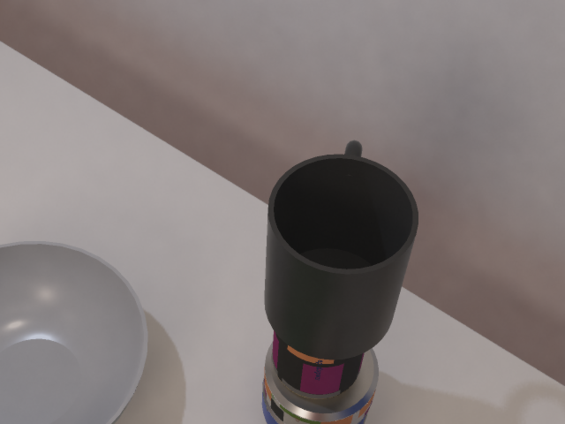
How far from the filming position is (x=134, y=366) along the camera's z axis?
25.96 inches

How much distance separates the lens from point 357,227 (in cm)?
51.9

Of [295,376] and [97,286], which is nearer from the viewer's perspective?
[295,376]

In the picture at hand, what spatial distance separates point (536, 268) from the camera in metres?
0.794

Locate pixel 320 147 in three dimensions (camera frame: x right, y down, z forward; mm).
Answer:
(39, -67, 879)

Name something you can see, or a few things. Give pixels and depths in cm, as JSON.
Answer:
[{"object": "mug", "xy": [337, 232], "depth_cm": 52.9}]

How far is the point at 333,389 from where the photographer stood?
1.975 ft

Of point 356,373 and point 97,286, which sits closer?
point 356,373

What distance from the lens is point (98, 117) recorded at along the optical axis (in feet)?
2.861

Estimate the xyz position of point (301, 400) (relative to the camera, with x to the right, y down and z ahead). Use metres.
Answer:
(0.014, 0.136, 0.615)

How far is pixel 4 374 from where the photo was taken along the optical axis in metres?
0.688

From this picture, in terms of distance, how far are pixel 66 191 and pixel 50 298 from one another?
13.4 centimetres

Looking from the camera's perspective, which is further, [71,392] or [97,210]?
[97,210]

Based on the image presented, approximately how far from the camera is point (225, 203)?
31.91 inches

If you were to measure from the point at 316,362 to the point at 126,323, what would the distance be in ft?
0.617

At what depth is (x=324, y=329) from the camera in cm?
47.3

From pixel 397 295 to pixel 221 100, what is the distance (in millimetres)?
501

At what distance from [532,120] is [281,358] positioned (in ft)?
0.919
